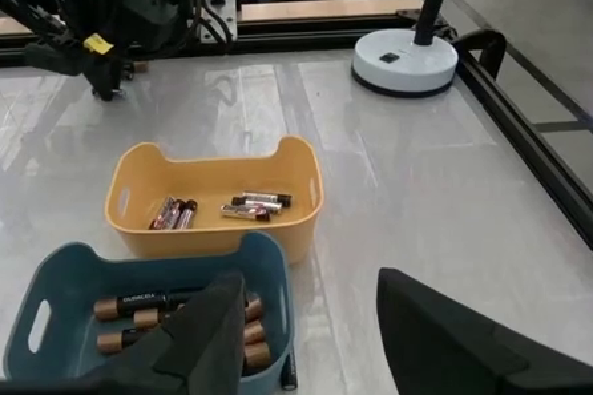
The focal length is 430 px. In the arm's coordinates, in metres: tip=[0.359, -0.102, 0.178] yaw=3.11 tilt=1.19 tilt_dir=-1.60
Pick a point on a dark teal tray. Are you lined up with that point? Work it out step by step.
Dark teal tray: pixel (77, 277)
Spot straight below the gripper: below the picture
Offset right in the picture ≈ -0.143 m
Offset up in the picture ≈ 0.121 m
Picture right, in the arm's axes = (cos(yaw), sin(yaw)) = (cos(3.11), sin(3.11)) = (-1.000, 0.032)
Picture up, in the arm's axes = (-sin(yaw), cos(yaw)) = (-0.032, -1.000)
Move = offset right · picture right + offset up · picture up = -0.143 · (-1.000, 0.032) + 0.121 · (-0.032, -1.000) = (0.139, -0.126) m
New position = tip + move = (0.359, -0.102) + (0.139, -0.126) = (0.498, -0.228) m
Length of the move = √(0.139² + (-0.126)²) = 0.188 m
Lined up (within 0.02 m)? 0.188 ≥ 0.02, so no
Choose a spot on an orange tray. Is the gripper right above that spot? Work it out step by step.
Orange tray: pixel (152, 177)
Spot straight below the gripper: below the picture
Offset right in the picture ≈ -0.113 m
Offset up in the picture ≈ 0.229 m
Picture right, in the arm's axes = (cos(yaw), sin(yaw)) = (cos(3.11), sin(3.11)) = (-1.000, 0.032)
Picture up, in the arm's axes = (-sin(yaw), cos(yaw)) = (-0.032, -1.000)
Move = offset right · picture right + offset up · picture up = -0.113 · (-1.000, 0.032) + 0.229 · (-0.032, -1.000) = (0.106, -0.233) m
New position = tip + move = (0.359, -0.102) + (0.106, -0.233) = (0.465, -0.335) m
Length of the move = √(0.106² + (-0.233)²) = 0.256 m
Lined up (within 0.02 m)? 0.256 ≥ 0.02, so no
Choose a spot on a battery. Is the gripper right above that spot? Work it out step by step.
Battery: pixel (232, 210)
Spot straight below the gripper: below the picture
Offset right in the picture ≈ -0.046 m
Offset up in the picture ≈ 0.212 m
Picture right, in the arm's axes = (cos(yaw), sin(yaw)) = (cos(3.11), sin(3.11)) = (-1.000, 0.032)
Picture up, in the arm's axes = (-sin(yaw), cos(yaw)) = (-0.032, -1.000)
Move = offset right · picture right + offset up · picture up = -0.046 · (-1.000, 0.032) + 0.212 · (-0.032, -1.000) = (0.039, -0.213) m
New position = tip + move = (0.359, -0.102) + (0.039, -0.213) = (0.398, -0.315) m
Length of the move = √(0.039² + (-0.213)²) = 0.217 m
Lined up (within 0.02 m)? 0.217 ≥ 0.02, so no
